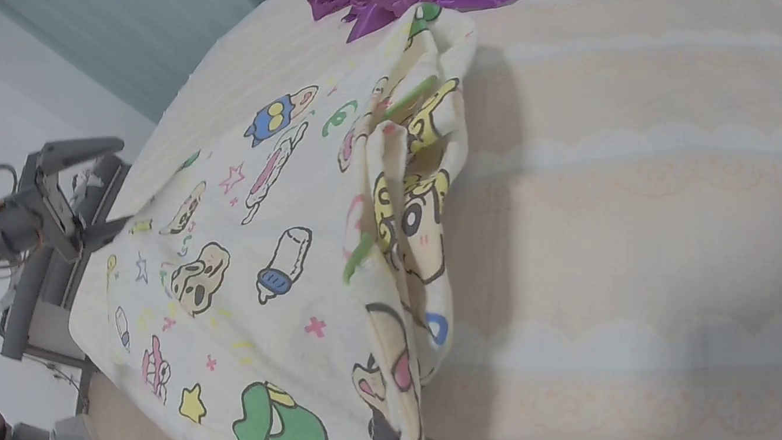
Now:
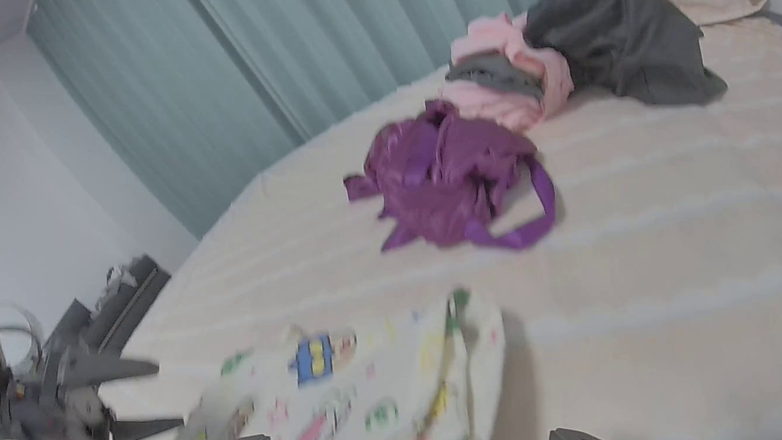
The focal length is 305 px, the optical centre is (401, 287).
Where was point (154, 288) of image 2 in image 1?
[119, 181]
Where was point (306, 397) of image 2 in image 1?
[261, 150]
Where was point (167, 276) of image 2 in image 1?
[129, 166]
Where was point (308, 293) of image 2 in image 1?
[271, 98]
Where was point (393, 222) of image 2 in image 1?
[359, 16]
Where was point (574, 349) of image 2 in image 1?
[558, 65]
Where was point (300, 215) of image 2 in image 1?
[262, 48]
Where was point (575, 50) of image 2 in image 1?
out of view
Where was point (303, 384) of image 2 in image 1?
[258, 142]
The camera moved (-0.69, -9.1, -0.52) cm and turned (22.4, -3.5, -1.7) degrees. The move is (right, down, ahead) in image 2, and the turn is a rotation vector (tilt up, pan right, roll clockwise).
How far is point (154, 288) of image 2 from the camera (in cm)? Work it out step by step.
Same point in image 1: (119, 181)
Lens distortion: too large to triangulate
Depth ≈ 204.0 cm
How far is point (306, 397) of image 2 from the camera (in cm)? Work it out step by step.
Same point in image 1: (261, 150)
Lens distortion: too large to triangulate
Depth ≈ 19.9 cm
